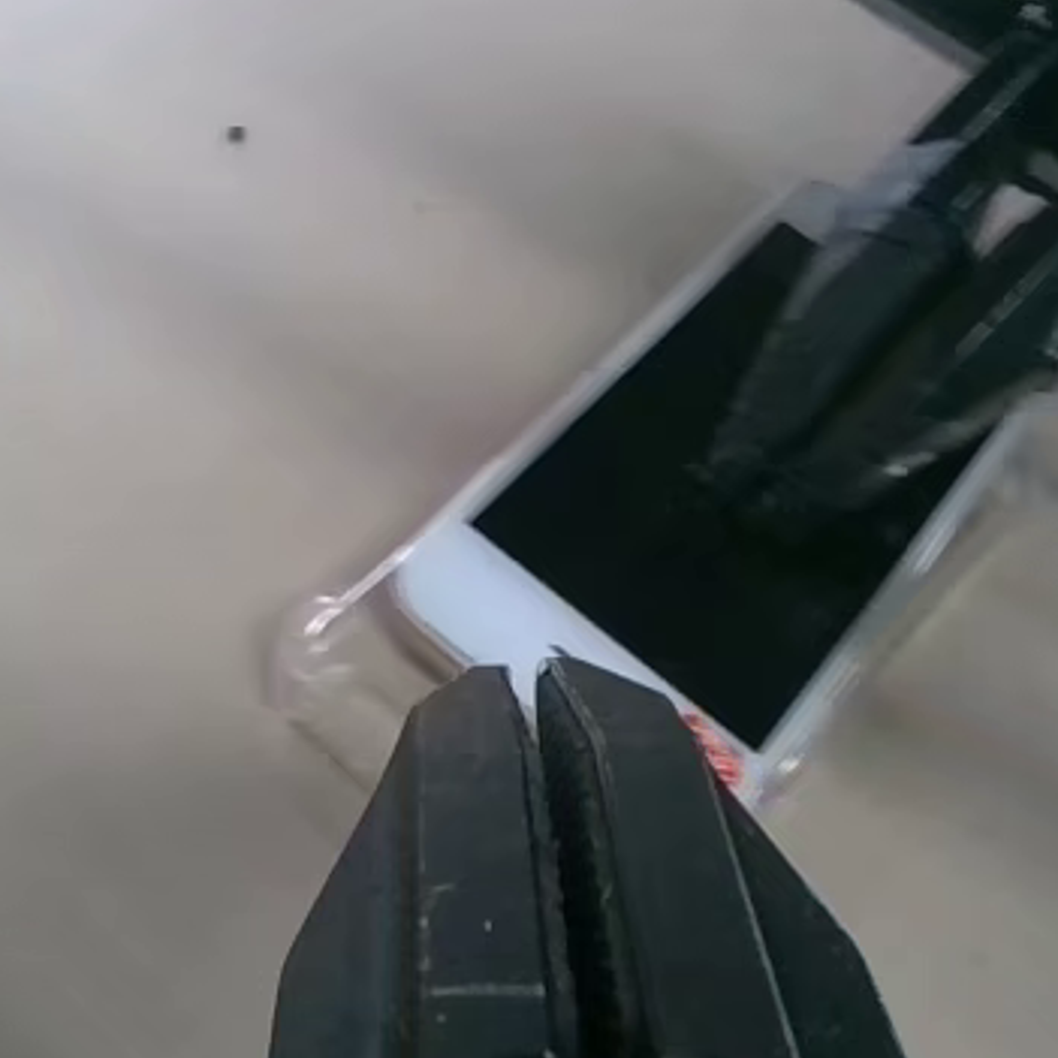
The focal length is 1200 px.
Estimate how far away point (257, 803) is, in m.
0.136
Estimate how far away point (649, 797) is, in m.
0.072
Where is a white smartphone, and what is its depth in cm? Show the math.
Pixel: (583, 550)
Opposite edges: (589, 376), (861, 666)
Size in the image = sqrt((861 - 589)**2 + (666 - 376)**2) = 398 px
Real size ~ 6.0 cm
Distance from the camera = focal length * real size / size in the image = 1200 * 6.0 / 398 = 18.1 cm
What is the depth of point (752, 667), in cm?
15.8
